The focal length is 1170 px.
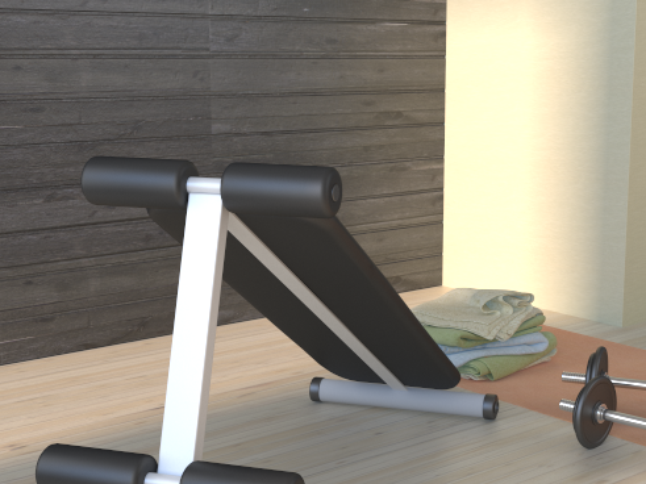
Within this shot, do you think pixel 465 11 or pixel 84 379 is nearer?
pixel 84 379

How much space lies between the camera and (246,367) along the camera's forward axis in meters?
3.43

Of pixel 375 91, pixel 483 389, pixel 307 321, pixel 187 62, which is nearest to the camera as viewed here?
pixel 307 321

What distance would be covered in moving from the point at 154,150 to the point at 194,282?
1.85 metres

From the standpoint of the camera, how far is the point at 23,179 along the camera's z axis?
345 cm

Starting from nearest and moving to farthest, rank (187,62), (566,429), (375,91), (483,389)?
1. (566,429)
2. (483,389)
3. (187,62)
4. (375,91)

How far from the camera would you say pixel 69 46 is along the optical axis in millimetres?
3477

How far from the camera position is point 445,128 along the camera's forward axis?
444cm

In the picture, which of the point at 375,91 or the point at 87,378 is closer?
the point at 87,378

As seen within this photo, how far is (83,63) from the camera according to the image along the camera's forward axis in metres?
3.51

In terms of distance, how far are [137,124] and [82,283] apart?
1.68 feet

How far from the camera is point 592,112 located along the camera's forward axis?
3865mm

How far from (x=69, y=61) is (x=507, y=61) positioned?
155 cm

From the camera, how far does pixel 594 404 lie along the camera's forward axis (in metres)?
2.68

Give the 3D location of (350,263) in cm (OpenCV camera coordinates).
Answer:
(5, 4, 211)

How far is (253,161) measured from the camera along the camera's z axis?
3923 millimetres

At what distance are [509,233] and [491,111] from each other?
0.45 metres

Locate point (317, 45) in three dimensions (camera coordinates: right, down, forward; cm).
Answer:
(-2, -67, 402)

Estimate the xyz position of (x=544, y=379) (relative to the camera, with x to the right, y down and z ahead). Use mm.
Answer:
(626, 390, 3264)

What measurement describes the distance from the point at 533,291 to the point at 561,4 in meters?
1.02

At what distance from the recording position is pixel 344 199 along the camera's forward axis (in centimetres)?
419

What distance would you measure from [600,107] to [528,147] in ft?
1.17

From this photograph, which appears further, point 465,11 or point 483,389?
point 465,11
